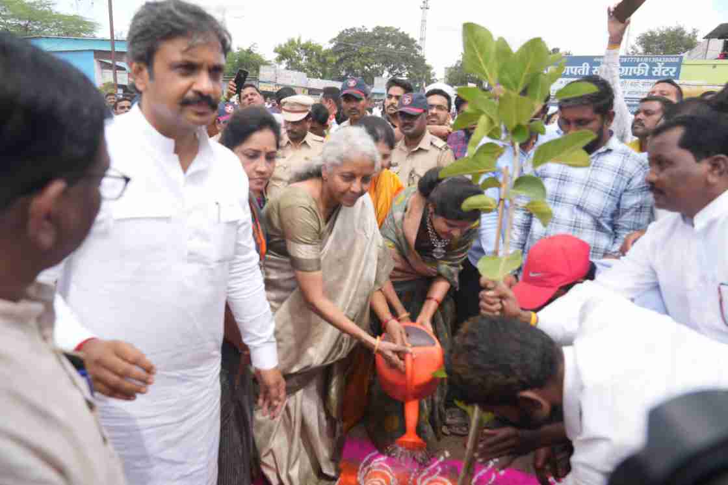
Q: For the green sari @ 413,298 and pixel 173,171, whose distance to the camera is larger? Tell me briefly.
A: As for the green sari @ 413,298 and pixel 173,171, the farther away is the green sari @ 413,298.
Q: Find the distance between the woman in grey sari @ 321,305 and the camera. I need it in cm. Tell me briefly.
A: The woman in grey sari @ 321,305 appears at a camera distance of 232.9 cm.
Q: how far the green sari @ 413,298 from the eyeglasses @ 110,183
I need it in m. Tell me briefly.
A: The eyeglasses @ 110,183 lies at a distance from the green sari @ 413,298 of about 1.681 m.
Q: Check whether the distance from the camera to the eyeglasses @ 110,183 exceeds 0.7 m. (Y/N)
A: Y
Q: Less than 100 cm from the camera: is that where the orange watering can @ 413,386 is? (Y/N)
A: N
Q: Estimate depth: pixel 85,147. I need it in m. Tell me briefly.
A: Seen from the camera, pixel 85,147 lies at a depth of 1.134 m.
